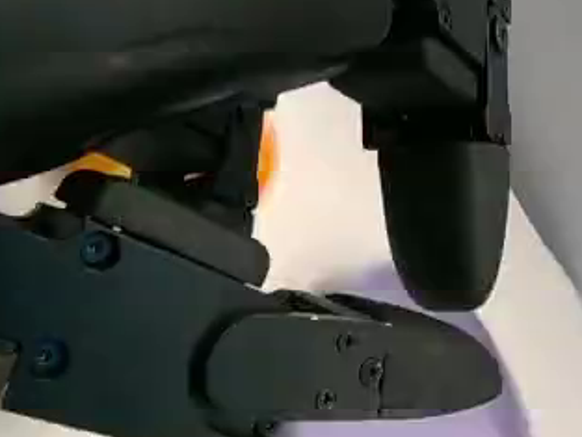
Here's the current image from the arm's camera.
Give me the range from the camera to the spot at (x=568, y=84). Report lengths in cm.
49.9 centimeters

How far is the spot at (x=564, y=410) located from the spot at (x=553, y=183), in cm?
17.2 centimeters

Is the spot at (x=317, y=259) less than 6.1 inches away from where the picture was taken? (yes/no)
no

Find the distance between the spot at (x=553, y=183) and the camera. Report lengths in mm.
536 millimeters

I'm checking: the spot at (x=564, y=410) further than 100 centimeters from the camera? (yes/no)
no

